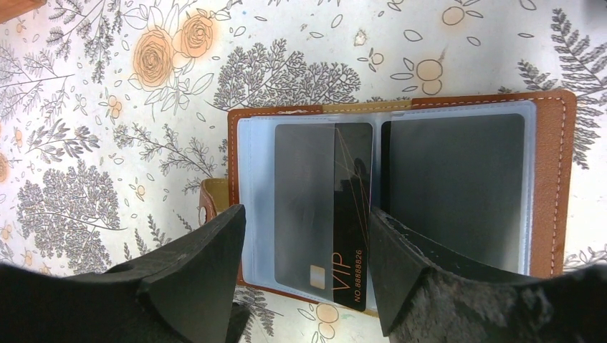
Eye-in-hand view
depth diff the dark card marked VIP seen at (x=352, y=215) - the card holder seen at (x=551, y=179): 0.030 m.
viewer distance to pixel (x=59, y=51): 0.259 m.
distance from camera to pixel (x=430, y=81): 0.139 m.
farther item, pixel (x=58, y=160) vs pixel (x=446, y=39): Pixel (x=58, y=160).
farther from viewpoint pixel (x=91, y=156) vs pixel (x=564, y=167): Pixel (x=91, y=156).
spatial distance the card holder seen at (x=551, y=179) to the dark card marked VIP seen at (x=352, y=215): 0.075 m.
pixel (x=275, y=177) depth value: 0.162 m.
